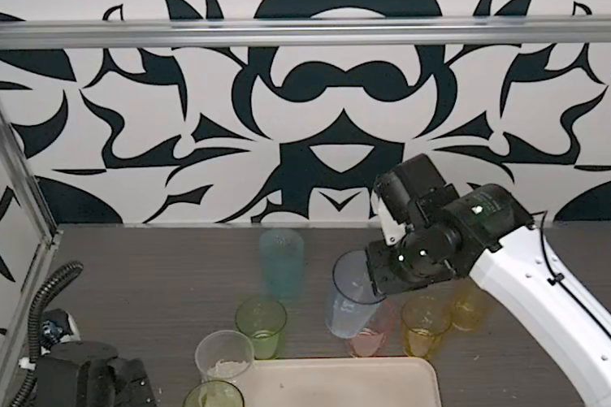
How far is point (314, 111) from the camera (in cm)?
107.7
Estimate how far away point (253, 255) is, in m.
1.013
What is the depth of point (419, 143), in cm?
114.1
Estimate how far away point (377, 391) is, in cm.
101.2
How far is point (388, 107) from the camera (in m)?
1.086
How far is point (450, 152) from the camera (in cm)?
117.9
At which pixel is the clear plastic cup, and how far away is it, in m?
(220, 353), 0.906 m
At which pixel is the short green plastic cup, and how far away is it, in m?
(263, 321), 1.071 m
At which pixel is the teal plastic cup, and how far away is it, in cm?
(280, 252), 108.9 cm
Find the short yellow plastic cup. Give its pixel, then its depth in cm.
(422, 323), 105.9 cm
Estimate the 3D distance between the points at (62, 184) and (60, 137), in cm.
12.3
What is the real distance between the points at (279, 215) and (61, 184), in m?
0.436
